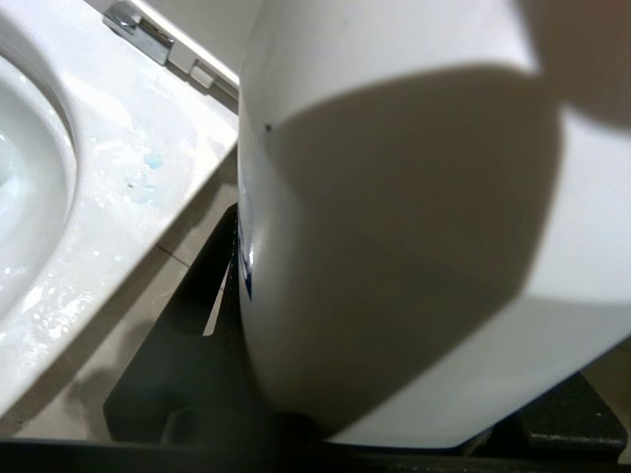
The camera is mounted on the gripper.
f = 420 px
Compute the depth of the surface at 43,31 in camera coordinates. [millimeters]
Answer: 318 mm, roughly.
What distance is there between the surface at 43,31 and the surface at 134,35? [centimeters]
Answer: Best guess: 6.6 cm.
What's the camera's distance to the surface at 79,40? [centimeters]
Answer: 33.0 cm or so.
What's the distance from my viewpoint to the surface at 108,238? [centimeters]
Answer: It's roughly 31.7 cm from the lens.
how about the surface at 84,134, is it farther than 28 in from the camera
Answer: No
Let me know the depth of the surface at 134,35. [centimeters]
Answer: Around 34.3 cm.
